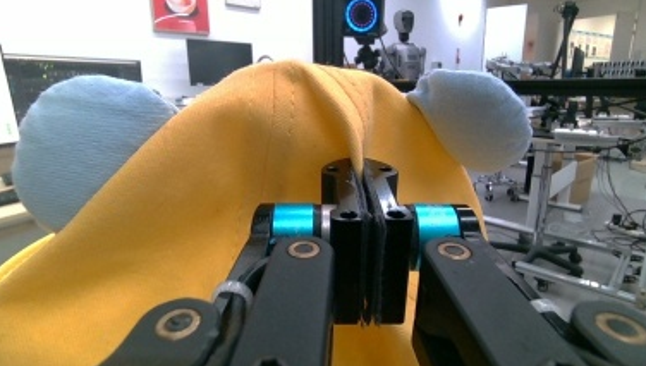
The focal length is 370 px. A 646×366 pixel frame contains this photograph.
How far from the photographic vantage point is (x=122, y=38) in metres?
2.723

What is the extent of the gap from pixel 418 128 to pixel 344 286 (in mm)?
103

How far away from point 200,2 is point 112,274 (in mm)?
3529

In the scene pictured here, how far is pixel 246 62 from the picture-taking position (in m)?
3.321

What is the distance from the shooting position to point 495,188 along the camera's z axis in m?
3.436

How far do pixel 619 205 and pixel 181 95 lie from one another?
352.8cm

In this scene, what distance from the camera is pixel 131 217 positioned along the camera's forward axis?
11.0 cm

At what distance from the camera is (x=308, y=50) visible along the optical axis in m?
4.071

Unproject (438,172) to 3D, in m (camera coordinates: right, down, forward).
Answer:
(0.053, -0.005, 0.171)

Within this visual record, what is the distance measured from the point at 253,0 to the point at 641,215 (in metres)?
3.557

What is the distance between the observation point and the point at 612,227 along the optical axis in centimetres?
248.3

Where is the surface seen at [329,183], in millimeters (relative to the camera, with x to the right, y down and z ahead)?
(2, 0, 112)

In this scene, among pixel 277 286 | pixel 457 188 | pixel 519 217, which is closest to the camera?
pixel 277 286

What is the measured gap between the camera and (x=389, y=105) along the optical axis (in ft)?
0.544

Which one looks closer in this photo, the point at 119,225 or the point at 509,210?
the point at 119,225

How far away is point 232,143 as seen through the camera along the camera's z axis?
12.5cm

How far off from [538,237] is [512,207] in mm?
981

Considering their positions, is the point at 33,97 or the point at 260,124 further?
the point at 33,97

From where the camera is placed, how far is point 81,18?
2.500 m

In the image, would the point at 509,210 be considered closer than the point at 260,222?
No

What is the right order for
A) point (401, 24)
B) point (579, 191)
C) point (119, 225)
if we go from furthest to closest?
1. point (401, 24)
2. point (579, 191)
3. point (119, 225)

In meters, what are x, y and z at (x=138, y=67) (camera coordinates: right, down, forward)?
(-0.840, -0.524, 1.671)

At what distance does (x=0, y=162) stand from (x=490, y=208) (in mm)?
3172
